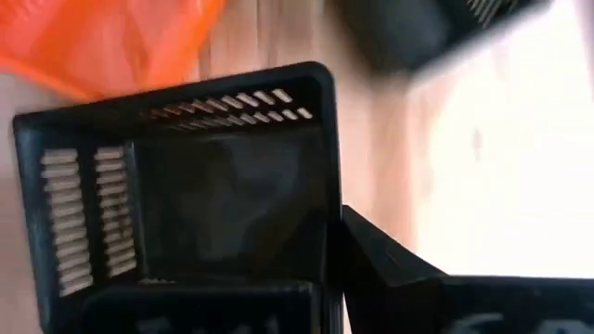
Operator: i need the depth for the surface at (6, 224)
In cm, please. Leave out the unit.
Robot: 18.0
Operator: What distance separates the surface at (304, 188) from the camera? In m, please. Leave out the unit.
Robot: 0.149
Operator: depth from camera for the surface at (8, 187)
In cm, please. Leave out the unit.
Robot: 18.1
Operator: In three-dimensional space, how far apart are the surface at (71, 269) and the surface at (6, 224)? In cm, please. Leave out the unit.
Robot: 7.4
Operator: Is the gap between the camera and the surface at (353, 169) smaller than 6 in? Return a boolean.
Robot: False
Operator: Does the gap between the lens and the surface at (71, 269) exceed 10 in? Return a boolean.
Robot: False
